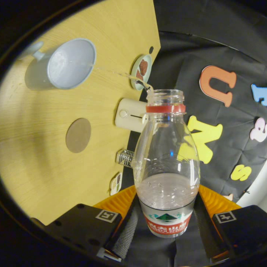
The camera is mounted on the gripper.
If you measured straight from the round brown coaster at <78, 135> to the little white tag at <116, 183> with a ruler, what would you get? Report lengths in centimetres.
47.8 centimetres.

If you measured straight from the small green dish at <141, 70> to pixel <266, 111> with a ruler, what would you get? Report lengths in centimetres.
116.5 centimetres.

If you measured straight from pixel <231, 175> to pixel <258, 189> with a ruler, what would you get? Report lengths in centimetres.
86.4 centimetres.

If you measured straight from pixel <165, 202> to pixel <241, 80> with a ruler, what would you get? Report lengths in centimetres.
109.5 centimetres.

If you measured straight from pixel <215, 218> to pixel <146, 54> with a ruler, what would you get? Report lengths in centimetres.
66.3 centimetres.

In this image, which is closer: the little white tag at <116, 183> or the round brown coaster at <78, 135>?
The round brown coaster.

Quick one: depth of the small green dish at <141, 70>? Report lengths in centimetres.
49.3 centimetres.

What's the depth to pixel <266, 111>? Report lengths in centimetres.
58.1 centimetres.

